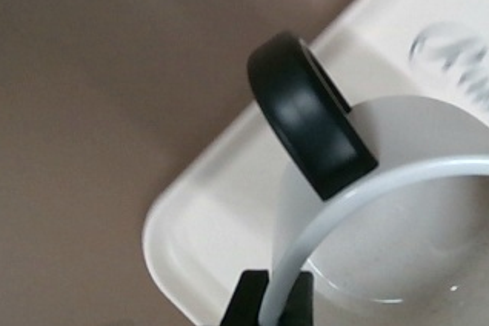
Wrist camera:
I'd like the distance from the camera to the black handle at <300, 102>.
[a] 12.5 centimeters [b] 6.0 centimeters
a
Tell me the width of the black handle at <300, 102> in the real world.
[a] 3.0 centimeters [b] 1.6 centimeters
b
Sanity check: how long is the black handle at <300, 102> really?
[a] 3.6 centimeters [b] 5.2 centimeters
a
